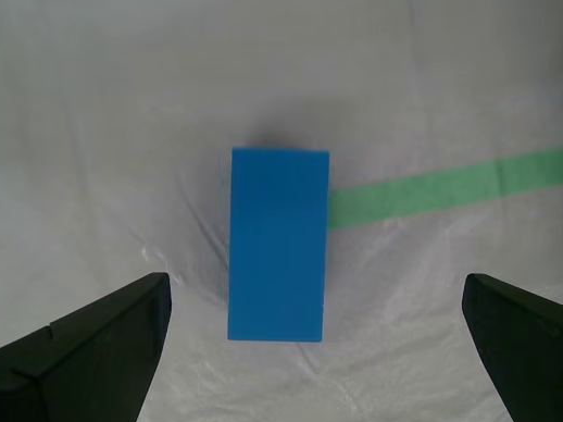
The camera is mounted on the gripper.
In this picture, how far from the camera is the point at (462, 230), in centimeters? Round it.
Maybe 21 centimeters.

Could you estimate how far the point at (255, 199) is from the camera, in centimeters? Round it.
It's roughly 17 centimeters from the lens.

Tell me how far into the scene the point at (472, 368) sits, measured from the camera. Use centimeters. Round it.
Looks like 22 centimeters.

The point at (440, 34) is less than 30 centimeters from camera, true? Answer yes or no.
yes

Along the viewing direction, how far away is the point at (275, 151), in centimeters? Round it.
I'd say 17 centimeters.

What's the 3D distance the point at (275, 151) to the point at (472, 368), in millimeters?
Somewhere around 154 millimeters.

